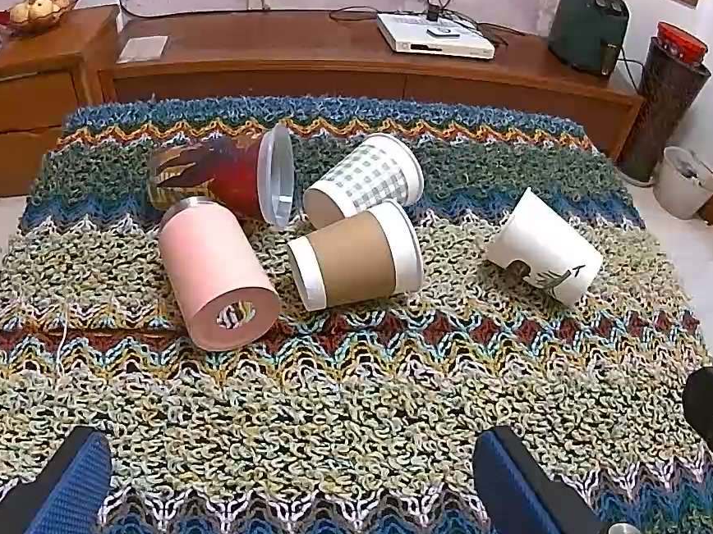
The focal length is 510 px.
Spin the picture a full turn in its own plane. Which side of the brown-sleeved paper cup at [353, 257] is the pink tumbler at [216, 271] on then, right or left?
a. right
b. left

b

If an outpainting tool extended the scene outward past the brown-sleeved paper cup at [353, 257], away from the pink tumbler at [216, 271], which border would grow, left or right?
a. left
b. right

b

